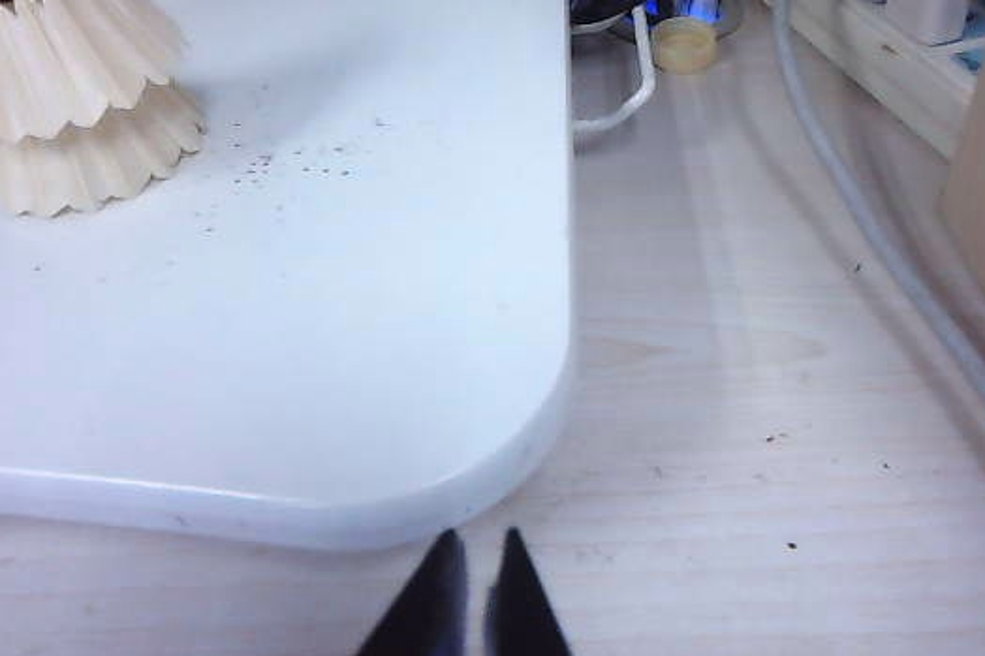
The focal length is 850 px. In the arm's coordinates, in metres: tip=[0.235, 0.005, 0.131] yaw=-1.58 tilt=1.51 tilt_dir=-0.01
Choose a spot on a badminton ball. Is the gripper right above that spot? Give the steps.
Badminton ball: at (64, 49)
Going straight down, the gripper lands: below the image
Offset right in the image ≈ -0.132 m
Offset up in the image ≈ 0.158 m
Image right, in the arm's axes = (cos(yaw), sin(yaw)) = (cos(-1.58), sin(-1.58)) = (-0.009, -1.000)
Image up, in the arm's axes = (-sin(yaw), cos(yaw)) = (1.000, -0.009)
Move = offset right × image right + offset up × image up = -0.132 × (-0.009, -1.000) + 0.158 × (1.000, -0.009) = (0.159, 0.131) m
New position = tip + move = (0.235, 0.005) + (0.159, 0.131) = (0.394, 0.136) m
Distance to move = √(0.159² + 0.131²) = 0.206 m
Lined up (within 0.02 m)? 0.206 ≥ 0.02, so no
